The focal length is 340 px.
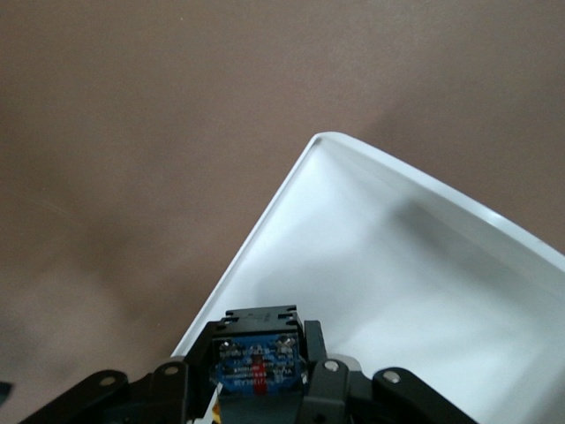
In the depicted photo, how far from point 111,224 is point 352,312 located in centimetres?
19.1

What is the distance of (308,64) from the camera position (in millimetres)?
245

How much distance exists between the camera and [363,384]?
112mm

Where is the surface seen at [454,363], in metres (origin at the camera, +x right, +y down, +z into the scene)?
(0.120, 0.106, 0.240)

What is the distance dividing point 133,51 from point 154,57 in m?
0.016

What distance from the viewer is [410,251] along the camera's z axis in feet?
0.816

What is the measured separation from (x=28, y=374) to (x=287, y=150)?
10.75 inches

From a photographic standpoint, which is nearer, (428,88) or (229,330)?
(229,330)

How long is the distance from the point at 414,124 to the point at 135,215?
218 millimetres

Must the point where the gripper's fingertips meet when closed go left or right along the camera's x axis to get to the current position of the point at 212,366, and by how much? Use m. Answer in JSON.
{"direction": "left", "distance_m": 0.018}

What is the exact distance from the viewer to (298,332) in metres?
0.134

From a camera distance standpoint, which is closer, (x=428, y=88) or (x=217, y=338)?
(x=217, y=338)

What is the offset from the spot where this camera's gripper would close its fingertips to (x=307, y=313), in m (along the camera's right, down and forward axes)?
(0.028, 0.013, 0.085)

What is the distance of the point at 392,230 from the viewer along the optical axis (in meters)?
0.249

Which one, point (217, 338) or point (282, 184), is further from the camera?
point (282, 184)

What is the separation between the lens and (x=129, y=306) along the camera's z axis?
26.4 centimetres

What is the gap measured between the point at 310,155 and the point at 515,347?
19.8 cm

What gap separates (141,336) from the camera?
266mm

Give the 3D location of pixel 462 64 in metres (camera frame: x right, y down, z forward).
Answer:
(0.128, -0.108, 0.245)

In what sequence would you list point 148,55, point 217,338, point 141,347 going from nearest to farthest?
point 217,338 < point 148,55 < point 141,347

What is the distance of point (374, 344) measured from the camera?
0.245 meters

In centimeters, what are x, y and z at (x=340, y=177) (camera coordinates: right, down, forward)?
(4.0, -2.6, 24.7)

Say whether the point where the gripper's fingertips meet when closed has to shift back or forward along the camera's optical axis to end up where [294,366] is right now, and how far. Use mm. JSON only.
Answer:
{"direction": "back", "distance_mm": 36}

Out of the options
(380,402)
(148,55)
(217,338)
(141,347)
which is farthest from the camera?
(141,347)

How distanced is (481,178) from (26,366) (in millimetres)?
384

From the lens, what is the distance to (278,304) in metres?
0.250

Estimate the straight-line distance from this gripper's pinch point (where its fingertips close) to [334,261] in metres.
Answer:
0.101
